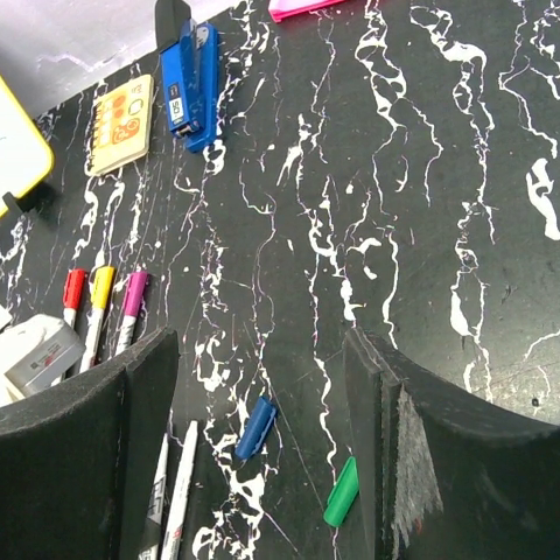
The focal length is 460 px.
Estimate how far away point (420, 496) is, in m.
0.074
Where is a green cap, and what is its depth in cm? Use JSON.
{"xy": [340, 501], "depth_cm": 26.2}
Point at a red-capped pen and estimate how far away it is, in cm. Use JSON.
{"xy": [76, 279], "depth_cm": 45.5}
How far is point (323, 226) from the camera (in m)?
0.335
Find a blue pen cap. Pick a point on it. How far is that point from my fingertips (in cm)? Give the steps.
Where the fingertips would meet: at (260, 336), depth ≈ 14.9 cm
Blue pen cap: at (265, 413), depth ≈ 30.5 cm
Ahead = object depth - fingertip depth = 30.5 - 14.9 = 15.6 cm
Right of the fingertips ≈ -0.5 cm
Down from the fingertips ≈ 6.9 cm
Distance = sqrt(ahead^2 + right^2 + down^2) = sqrt(15.6^2 + (-0.5)^2 + 6.9^2) = 17.1 cm
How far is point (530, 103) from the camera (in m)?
0.284
